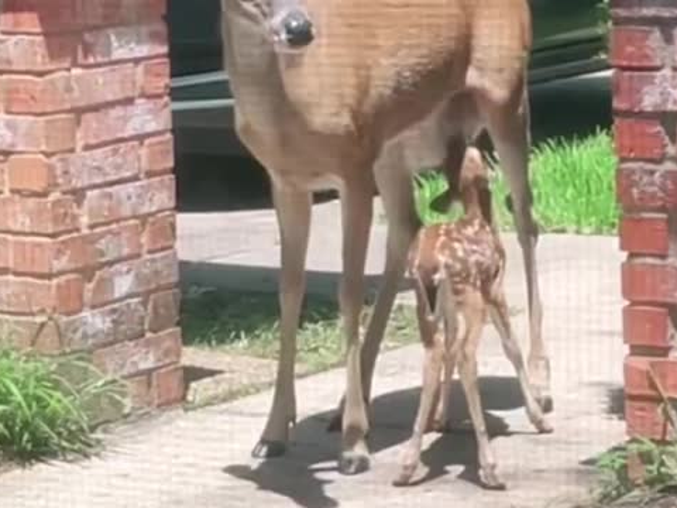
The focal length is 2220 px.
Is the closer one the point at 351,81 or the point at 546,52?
the point at 351,81

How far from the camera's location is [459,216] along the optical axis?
6.06 metres

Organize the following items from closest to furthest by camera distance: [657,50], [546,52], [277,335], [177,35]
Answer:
[657,50] < [277,335] < [177,35] < [546,52]

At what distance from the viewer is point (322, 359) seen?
725cm

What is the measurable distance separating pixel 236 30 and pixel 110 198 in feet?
3.18

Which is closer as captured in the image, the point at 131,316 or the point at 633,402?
the point at 633,402

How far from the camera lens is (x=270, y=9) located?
205 inches

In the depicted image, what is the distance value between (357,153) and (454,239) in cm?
33

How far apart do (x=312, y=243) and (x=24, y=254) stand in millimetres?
3522

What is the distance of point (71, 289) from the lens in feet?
20.5

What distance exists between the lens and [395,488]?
566 cm

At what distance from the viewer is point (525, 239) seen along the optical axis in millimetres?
6713

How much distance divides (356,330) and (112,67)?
114cm

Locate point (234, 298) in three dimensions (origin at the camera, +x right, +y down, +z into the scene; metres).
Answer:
(-0.39, 0.17, 8.43)

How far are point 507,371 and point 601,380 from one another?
34 centimetres

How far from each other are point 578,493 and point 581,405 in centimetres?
99

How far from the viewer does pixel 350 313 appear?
230 inches

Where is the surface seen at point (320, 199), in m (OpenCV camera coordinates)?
(-0.08, -0.26, 10.69)

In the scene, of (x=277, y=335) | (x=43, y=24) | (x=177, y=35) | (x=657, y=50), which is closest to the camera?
(x=657, y=50)

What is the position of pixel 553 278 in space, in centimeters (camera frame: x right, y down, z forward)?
(83, 10, 857)

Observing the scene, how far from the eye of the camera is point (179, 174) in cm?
1191

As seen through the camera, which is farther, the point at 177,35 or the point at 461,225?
the point at 177,35

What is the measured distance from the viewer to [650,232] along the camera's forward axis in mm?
5163
